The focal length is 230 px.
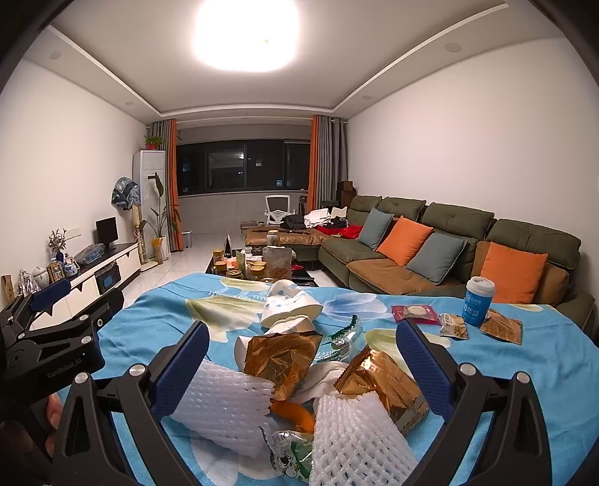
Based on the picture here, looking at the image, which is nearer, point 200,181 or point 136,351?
point 136,351

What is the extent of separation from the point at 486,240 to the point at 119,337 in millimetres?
1692

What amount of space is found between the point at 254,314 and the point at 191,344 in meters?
0.288

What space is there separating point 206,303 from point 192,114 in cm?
372.9

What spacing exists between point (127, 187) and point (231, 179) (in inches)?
91.53

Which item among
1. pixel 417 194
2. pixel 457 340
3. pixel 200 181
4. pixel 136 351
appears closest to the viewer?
pixel 136 351

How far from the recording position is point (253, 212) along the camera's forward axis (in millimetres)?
4699

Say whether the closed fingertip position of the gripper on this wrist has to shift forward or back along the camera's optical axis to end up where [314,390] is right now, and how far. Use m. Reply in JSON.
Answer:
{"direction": "forward", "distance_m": 0.055}

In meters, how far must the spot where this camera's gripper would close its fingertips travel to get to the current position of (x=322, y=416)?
0.076

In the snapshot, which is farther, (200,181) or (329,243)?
(200,181)

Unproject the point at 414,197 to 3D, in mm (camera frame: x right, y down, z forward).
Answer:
(1145, -620, 2079)

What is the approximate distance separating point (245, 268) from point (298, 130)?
406.3 cm

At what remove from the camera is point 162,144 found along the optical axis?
282.6 cm

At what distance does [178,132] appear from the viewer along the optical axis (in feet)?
11.596

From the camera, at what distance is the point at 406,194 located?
7.250 ft

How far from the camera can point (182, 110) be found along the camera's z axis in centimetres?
265.2

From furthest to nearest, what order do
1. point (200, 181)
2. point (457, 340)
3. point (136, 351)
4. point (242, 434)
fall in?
point (200, 181), point (457, 340), point (136, 351), point (242, 434)

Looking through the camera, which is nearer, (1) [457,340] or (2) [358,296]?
(1) [457,340]

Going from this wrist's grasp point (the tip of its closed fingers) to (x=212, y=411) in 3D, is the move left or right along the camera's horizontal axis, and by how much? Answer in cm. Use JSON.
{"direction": "left", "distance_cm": 7.0}

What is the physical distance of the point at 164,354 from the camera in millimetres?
71

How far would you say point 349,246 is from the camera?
2.117 meters

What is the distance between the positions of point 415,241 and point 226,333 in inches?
65.16

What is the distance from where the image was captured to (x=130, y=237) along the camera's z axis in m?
2.667

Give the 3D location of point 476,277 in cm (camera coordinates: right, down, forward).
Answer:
(30.6, 3.4, 31.8)

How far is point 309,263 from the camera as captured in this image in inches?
103.21

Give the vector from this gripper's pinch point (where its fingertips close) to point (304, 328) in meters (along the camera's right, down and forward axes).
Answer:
(0.001, 0.037, 0.106)

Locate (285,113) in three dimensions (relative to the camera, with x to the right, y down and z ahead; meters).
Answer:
(-0.266, -2.350, 3.191)
